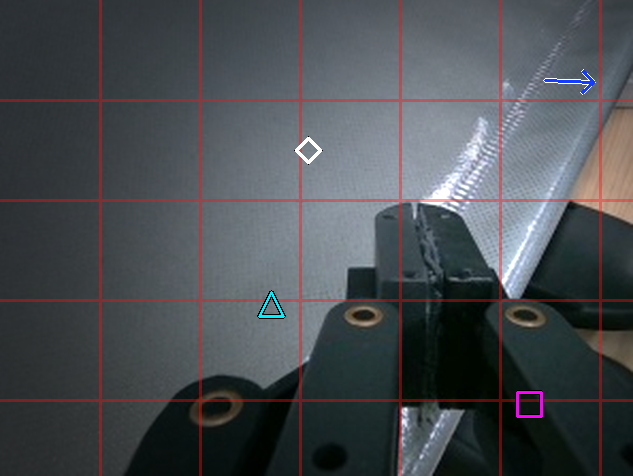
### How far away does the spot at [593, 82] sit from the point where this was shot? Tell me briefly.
Maybe 153 millimetres.

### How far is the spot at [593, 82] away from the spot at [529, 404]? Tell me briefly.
About 141 millimetres.

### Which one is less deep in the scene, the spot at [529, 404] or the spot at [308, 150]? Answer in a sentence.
The spot at [529, 404] is closest.

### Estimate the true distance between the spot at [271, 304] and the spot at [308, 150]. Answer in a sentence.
My estimate is 63 millimetres.

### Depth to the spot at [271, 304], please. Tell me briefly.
157 millimetres from the camera.

